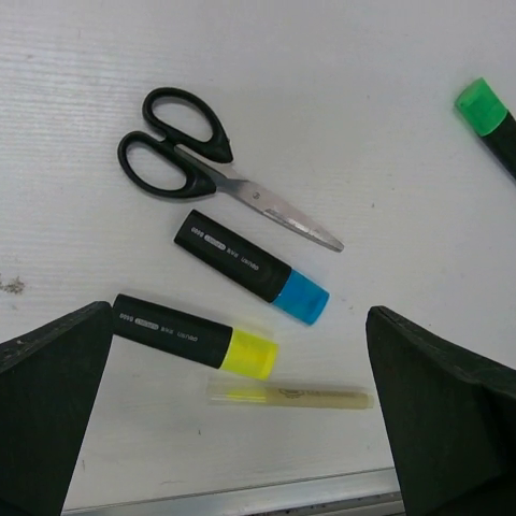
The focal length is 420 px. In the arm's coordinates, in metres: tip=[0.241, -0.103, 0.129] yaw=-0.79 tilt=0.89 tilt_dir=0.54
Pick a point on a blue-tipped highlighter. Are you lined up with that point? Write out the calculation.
Blue-tipped highlighter: pixel (270, 278)
Spot straight below the gripper: (188, 286)
Error right in the picture ≈ 0.048 m
Error up in the picture ≈ 0.004 m
Picture right, in the arm's axes = (cos(yaw), sin(yaw)) = (cos(-0.79), sin(-0.79)) = (0.704, -0.710)
Picture up, in the arm's axes = (-sin(yaw), cos(yaw)) = (0.710, 0.704)
Move = error right × picture right + error up × picture up = 0.048 × (0.704, -0.710) + 0.004 × (0.710, 0.704) = (0.037, -0.031) m
Target = tip + move = (0.241, -0.103) + (0.037, -0.031) = (0.278, -0.134) m
Distance to move = √(0.037² + (-0.031)²) = 0.048 m
Lined up (within 0.02 m)? 0.048 ≥ 0.02, so no
